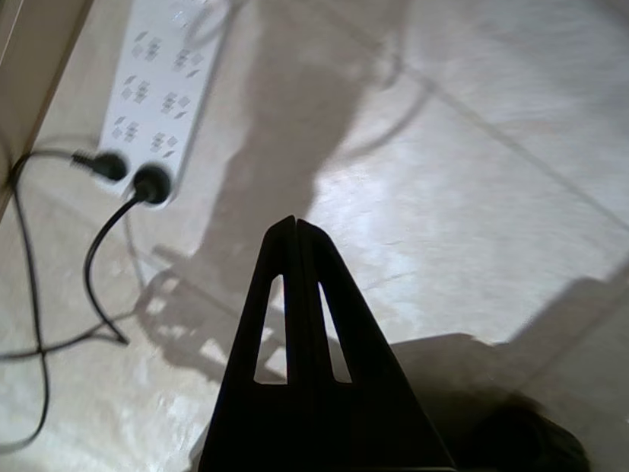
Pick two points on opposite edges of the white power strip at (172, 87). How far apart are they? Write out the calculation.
Physical size: about 8.7 cm
Edge pixels: (115, 74), (204, 95)
Apparent size = sqrt((204 - 115)^2 + (95 - 74)^2) = 91 px
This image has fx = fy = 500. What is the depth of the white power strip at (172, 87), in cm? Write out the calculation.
Distance = focal length * physical size / apparent size = 500 * 8.7 / 91 = 47.8 cm
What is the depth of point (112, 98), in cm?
48.2
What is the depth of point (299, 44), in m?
0.47
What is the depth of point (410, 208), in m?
0.51
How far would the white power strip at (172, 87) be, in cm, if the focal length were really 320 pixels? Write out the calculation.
Distance = focal length * physical size / apparent size = 320 * 8.7 / 91 = 30.6 cm
